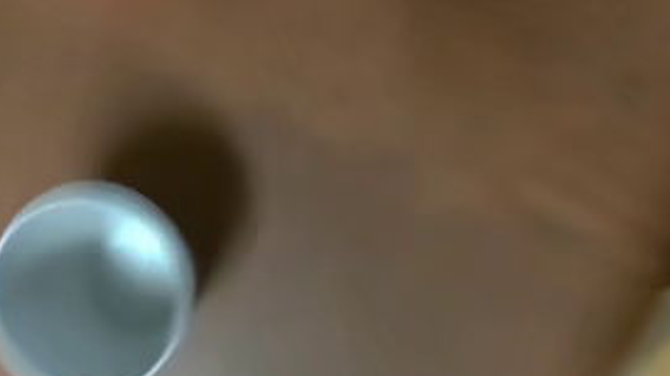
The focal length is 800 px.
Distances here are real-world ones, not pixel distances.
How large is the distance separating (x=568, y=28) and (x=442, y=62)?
0.191 feet

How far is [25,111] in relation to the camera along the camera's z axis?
1.228ft

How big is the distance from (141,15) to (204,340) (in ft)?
0.511

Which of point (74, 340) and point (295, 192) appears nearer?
point (74, 340)

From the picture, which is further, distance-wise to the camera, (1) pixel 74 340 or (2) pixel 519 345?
(2) pixel 519 345

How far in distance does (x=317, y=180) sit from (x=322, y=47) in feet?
0.201

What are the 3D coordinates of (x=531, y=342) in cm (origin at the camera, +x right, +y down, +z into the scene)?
(9.0, 7.2, 37.2)

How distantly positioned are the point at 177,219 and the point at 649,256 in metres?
0.217

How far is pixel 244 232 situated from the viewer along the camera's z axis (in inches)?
14.67

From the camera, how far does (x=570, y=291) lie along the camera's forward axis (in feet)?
1.226

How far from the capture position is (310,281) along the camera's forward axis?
1.219 ft

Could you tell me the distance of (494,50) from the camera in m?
0.380

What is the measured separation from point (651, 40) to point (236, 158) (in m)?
0.195

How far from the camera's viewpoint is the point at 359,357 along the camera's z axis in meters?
0.370

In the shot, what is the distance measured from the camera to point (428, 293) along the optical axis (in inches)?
14.66

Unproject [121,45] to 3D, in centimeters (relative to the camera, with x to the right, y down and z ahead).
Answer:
(-10.2, -6.7, 37.7)

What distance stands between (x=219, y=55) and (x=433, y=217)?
0.125 m

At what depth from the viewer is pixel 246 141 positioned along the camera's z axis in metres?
0.375

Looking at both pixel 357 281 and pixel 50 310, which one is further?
pixel 357 281

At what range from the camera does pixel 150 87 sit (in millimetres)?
376

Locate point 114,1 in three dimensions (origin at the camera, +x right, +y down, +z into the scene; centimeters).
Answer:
(-10.5, -8.8, 37.8)
